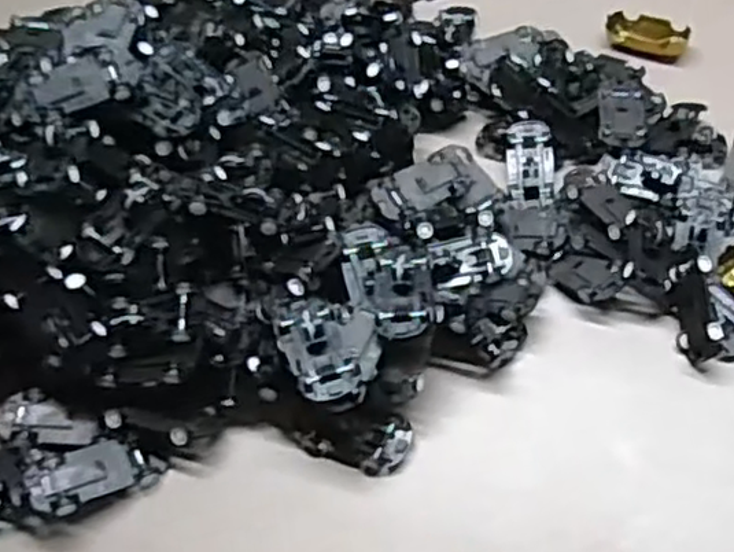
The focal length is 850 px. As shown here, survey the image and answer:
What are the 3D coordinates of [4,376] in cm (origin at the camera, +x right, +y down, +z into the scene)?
(-19.3, 5.6, 52.9)

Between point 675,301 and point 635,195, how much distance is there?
9.0cm

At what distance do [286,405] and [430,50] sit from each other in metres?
0.275

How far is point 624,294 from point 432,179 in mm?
144

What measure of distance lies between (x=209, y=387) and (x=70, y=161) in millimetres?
143

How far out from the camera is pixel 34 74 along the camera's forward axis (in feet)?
1.761

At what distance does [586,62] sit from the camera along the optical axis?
0.588m

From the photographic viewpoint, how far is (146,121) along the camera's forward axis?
1.762 feet

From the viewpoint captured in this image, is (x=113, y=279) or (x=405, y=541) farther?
(x=113, y=279)

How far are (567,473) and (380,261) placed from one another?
156 millimetres

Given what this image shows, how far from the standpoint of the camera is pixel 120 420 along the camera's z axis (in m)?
0.490

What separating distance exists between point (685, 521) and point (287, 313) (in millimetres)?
233

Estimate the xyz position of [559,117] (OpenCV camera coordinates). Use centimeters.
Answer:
(13.2, -10.8, 56.3)

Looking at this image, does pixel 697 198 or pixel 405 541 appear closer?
pixel 405 541

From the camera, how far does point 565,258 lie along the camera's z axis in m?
0.503

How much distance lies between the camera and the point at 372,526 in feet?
1.456

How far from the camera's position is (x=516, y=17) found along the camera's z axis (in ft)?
2.213

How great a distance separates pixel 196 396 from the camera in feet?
1.622

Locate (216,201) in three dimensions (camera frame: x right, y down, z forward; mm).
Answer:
(-79, -42, 504)

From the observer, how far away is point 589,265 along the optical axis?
49.4cm
